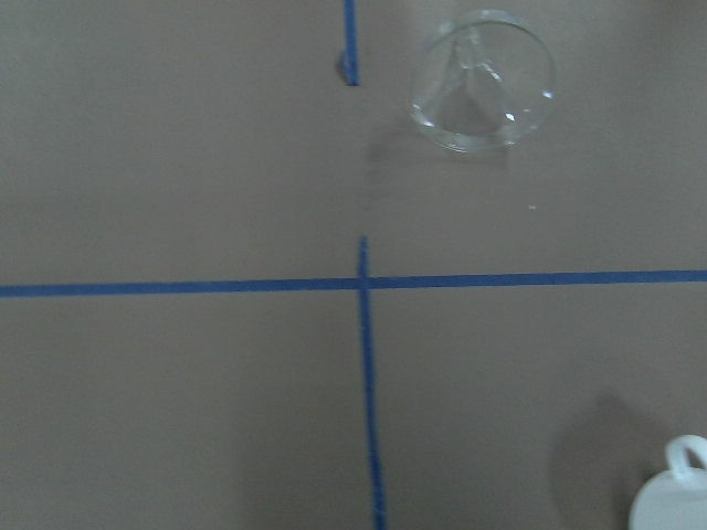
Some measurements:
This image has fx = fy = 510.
Query: Let me know the depth of the spot at pixel (39,149). No need to be exact.
Result: 454 millimeters
Query: Let me know the depth of the spot at pixel (18,402). No need to be exact.
Result: 424 millimeters
Query: Let me know the depth of the spot at pixel (443,44). No need to be exact.
Result: 464 millimeters
Query: Let me know the depth of the spot at pixel (431,127). No need to be exact.
Result: 453 millimeters
Query: Let me know the depth of the spot at pixel (530,242). No need to be exact.
Result: 437 millimeters
